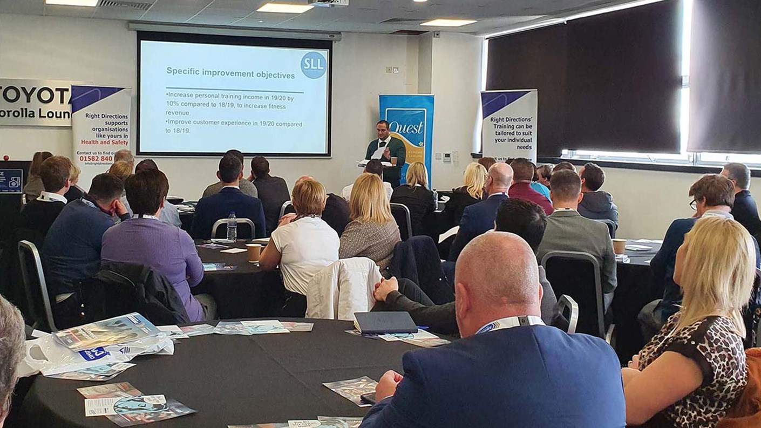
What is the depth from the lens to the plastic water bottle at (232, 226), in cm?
582.0
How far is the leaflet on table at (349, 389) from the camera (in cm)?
234.0
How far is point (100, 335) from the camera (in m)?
2.721
